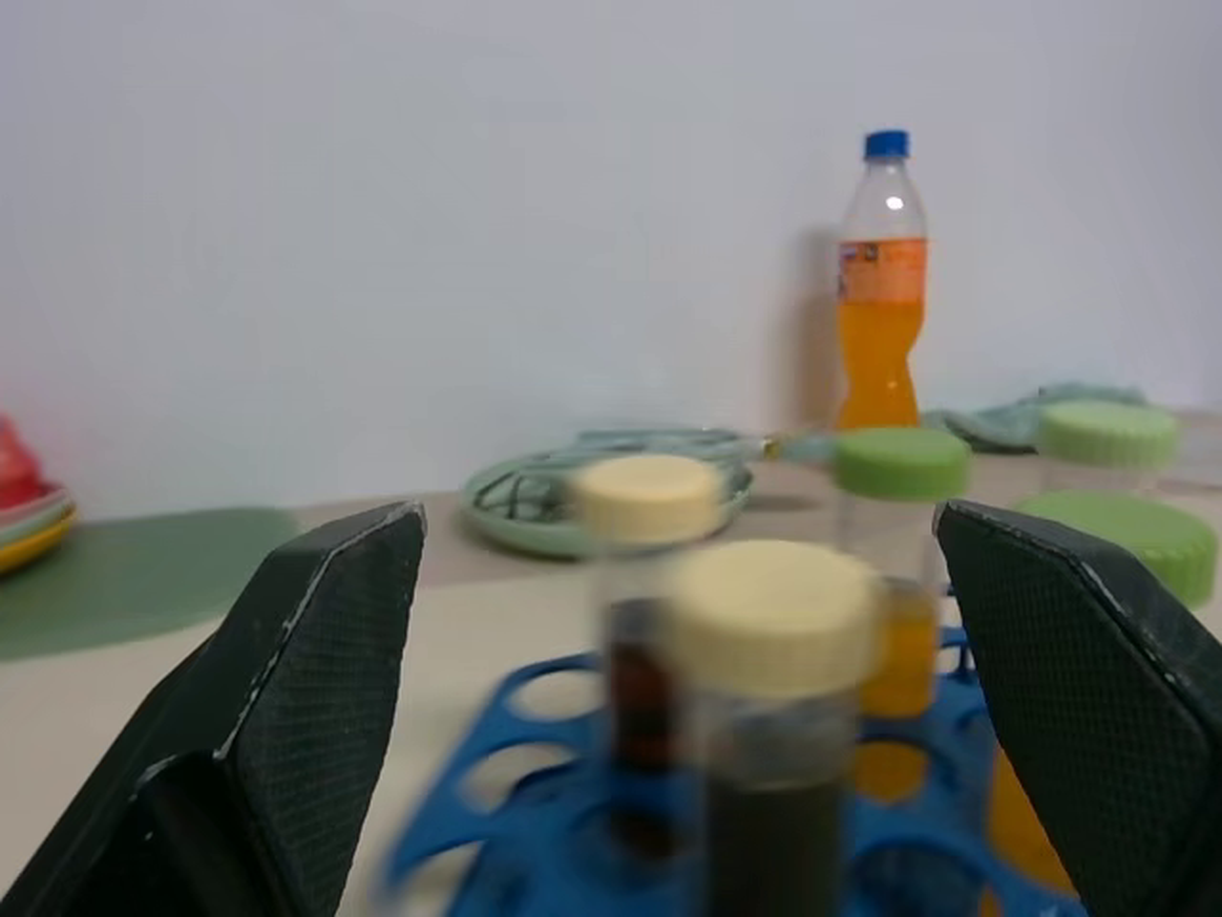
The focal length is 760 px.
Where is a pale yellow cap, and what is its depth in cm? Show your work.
Position in the image: (774, 619)
Opposite edges: (669, 620), (877, 620)
Apparent span = 877 − 669 = 208 px
Actual span ≈ 3.3 cm
Depth = focal length × actual span / apparent span = 760 × 3.3 / 208 = 12.1 cm
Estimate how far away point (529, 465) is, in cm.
54.7
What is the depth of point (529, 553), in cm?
46.5
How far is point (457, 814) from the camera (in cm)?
18.3
